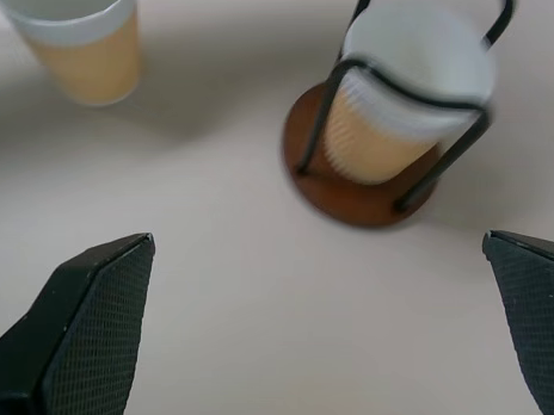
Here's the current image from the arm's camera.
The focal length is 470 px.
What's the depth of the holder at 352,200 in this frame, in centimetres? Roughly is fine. The camera is 30 cm from the holder at 352,200.
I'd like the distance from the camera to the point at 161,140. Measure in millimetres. The camera is 301 mm from the point at 161,140.
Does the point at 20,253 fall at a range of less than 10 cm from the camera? no
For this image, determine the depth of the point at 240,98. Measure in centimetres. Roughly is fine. Its depth is about 32 cm.
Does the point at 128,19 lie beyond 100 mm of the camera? yes
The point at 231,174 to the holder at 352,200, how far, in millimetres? Looks like 79 mm.
